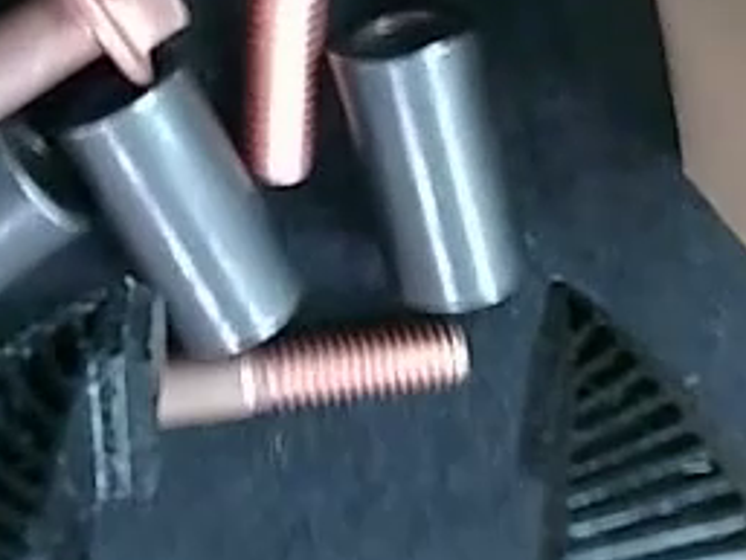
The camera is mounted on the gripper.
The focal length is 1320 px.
1. With a horizontal ruler's zero at the left edge of the photo, which has the smaller reading, the sleeve @ column 431, row 161 or the short bolt @ column 312, row 367?
the short bolt
2. On the horizontal interval spanning the centers of the sleeve @ column 431, row 161 and the short bolt @ column 312, row 367, which end, right or left, is the sleeve @ column 431, row 161 at?
right
